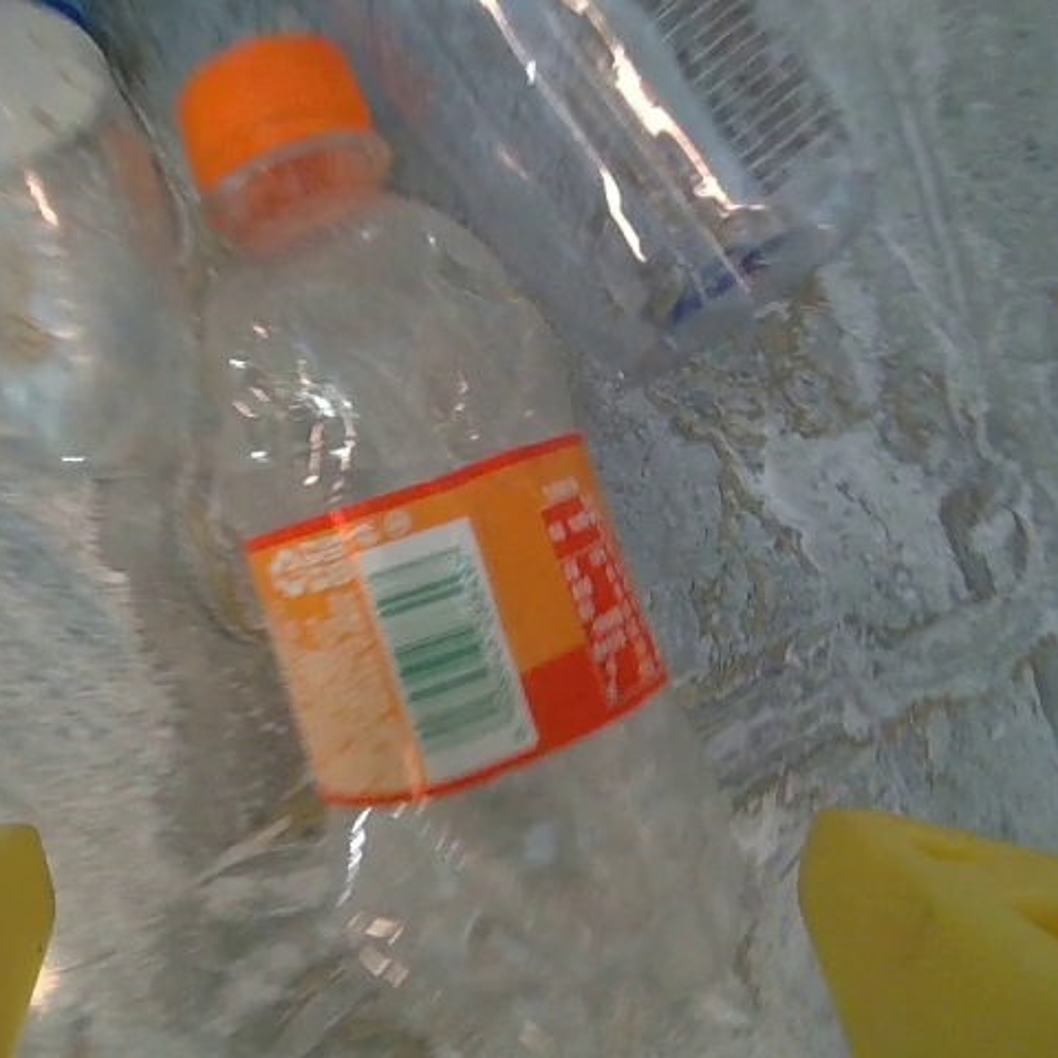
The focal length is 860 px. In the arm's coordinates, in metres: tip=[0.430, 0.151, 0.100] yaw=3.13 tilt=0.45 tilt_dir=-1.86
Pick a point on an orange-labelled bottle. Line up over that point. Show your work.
Orange-labelled bottle: pixel (446, 640)
Going straight down, the gripper lands at: (401, 790)
Error right in the image ~ 0.006 m
Error up in the image ~ 0.020 m
Image right, in the arm's axes = (cos(yaw), sin(yaw)) = (cos(3.13), sin(3.13)) = (-1.000, 0.012)
Image up, in the arm's axes = (-sin(yaw), cos(yaw)) = (-0.012, -1.000)
Move = error right * image right + error up * image up = 0.006 * (-1.000, 0.012) + 0.020 * (-0.012, -1.000) = (-0.006, -0.020) m
Goal = tip + move = (0.430, 0.151) + (-0.006, -0.020) = (0.424, 0.131) m
Length of the move = sqrt((-0.006)**2 + (-0.020)**2) = 0.021 m
Lined up before moving (within 0.02 m)? 0.021 >= 0.02, so no
